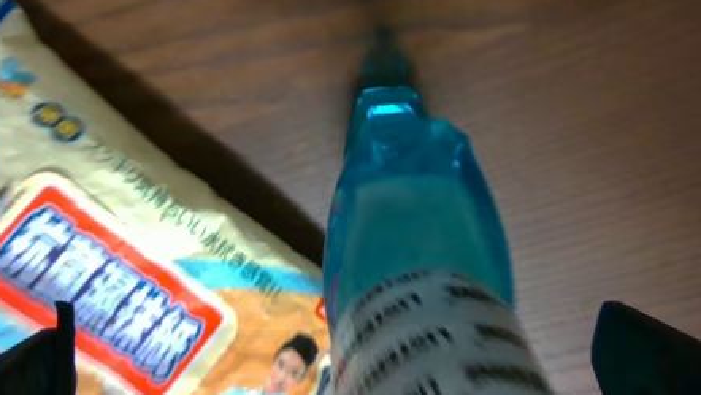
**Question:** Not the pixel distance, the real one: how far is the point at (630,273) from the point at (592,173), in centimetres? Use a full sentence.
**Answer:** The actual distance between the point at (630,273) and the point at (592,173) is close to 5.1 centimetres.

**Question:** In terms of distance to the camera, which is greater: the point at (592,173) or the point at (110,379)? Use a full sentence.
**Answer:** Checking the point at (592,173) against the point at (110,379), the farther from the camera turns out to be the point at (592,173).

**Question:** Nearer to camera: the point at (559,43), or the point at (94,180)? Use a full sentence.
**Answer:** Weighing the point at (559,43) against the point at (94,180) for camera distance, the nearer is the point at (94,180).

**Question:** Which is nearer to the camera, would you say: the point at (34,213) or the point at (630,273)? Use a full sentence.
**Answer:** Between the point at (34,213) and the point at (630,273), the one more in the foreground is the point at (34,213).

